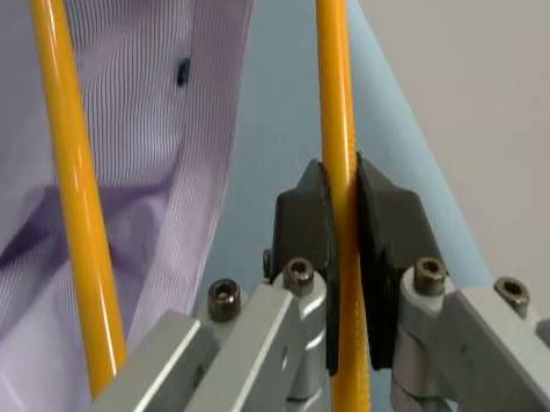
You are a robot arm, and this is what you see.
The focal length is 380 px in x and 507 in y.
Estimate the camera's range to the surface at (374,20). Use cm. 57.6
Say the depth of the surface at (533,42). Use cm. 51.8
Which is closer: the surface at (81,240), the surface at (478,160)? surface at (81,240)
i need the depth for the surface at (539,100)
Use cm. 52.6
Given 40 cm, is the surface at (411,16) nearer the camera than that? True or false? False
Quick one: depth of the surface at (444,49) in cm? 55.4
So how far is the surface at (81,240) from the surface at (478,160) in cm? 58.1
